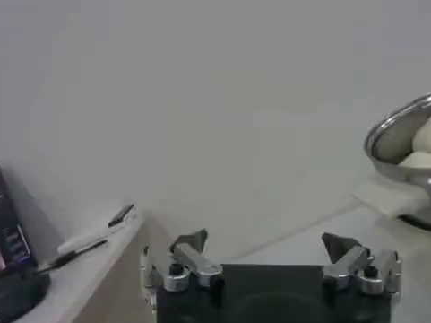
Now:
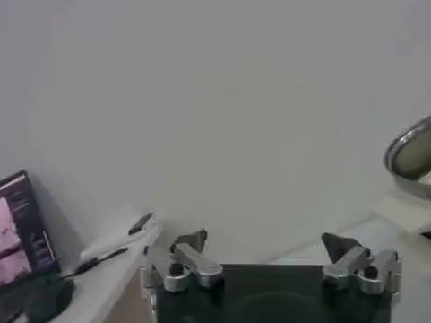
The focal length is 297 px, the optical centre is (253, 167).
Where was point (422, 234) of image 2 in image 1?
[399, 217]
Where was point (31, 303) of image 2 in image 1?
[4, 300]
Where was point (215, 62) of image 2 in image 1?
[195, 49]
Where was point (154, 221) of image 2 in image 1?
[135, 212]
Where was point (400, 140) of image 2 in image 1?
[381, 126]
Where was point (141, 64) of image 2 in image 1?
[118, 50]
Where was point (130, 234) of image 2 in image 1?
[110, 226]
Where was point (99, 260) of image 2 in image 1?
[77, 253]
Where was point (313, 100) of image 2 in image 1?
[295, 89]
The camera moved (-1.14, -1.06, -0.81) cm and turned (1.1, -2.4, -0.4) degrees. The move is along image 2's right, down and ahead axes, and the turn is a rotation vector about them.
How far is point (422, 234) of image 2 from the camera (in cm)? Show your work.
In image 1: (399, 217)
Lens distortion: small
Without the rotation = (399, 217) rotated by (-1.1, 2.4, 0.4) degrees = (415, 225)
Parallax in y = 225 − 234 = -9 px, too small to triangulate
Depth ≈ 35.0 cm
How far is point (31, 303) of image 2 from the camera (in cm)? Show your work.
In image 1: (4, 300)
Lens distortion: small
Without the rotation = (4, 300) rotated by (-1.1, 2.4, 0.4) degrees = (22, 301)
Parallax in x = 22 − 31 = -9 px, too small to triangulate
Depth ≈ 47.3 cm
